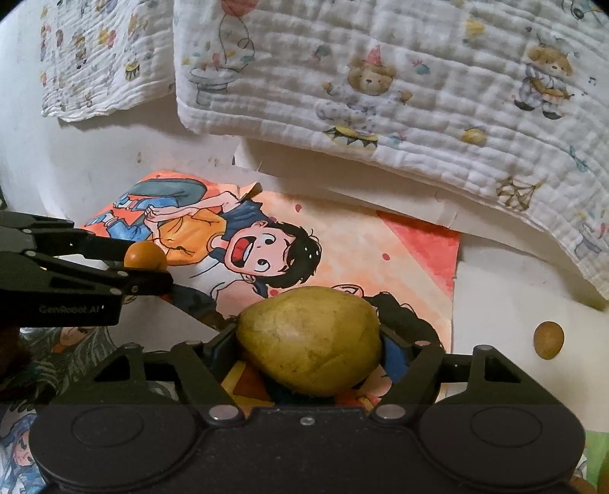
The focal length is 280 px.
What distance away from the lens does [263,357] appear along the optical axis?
0.115m

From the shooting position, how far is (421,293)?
204mm

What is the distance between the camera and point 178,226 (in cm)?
25.2

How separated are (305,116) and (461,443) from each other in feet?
0.631

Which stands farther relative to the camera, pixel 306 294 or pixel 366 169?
pixel 366 169

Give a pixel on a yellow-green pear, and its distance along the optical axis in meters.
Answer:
(310, 338), 0.110 meters

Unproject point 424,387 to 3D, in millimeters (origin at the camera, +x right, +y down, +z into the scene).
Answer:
(31, 33, 66)

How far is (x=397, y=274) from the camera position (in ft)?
0.717

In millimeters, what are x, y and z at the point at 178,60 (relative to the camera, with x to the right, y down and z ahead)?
(-92, -143, 149)

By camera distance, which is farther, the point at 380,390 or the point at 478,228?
the point at 478,228

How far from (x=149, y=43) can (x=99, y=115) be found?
18.9 cm

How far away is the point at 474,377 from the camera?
0.210 ft

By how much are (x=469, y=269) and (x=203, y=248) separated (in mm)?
233

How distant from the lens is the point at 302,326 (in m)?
0.113

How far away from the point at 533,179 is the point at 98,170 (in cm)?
61.2

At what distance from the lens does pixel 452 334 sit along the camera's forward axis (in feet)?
0.583

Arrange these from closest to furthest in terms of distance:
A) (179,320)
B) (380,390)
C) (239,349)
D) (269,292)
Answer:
(239,349)
(380,390)
(179,320)
(269,292)

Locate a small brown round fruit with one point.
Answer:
[548,339]

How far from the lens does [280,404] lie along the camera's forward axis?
139mm
